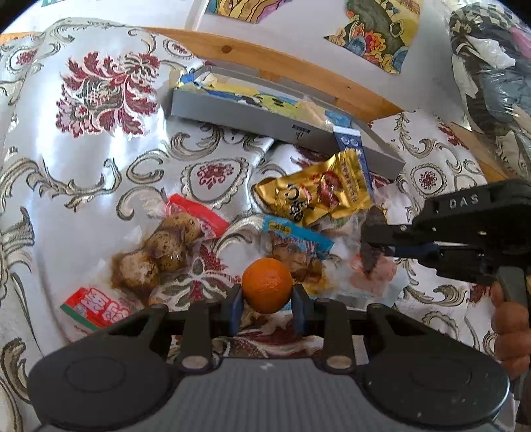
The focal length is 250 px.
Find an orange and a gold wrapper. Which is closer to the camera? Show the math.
Orange: at (266, 281), depth: about 13.2 cm
Gold wrapper: at (332, 186), depth: about 23.2 cm
Depths: 13.2 < 23.2
Answer: orange
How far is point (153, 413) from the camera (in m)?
0.039
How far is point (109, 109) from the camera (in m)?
0.213
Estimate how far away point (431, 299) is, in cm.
20.8
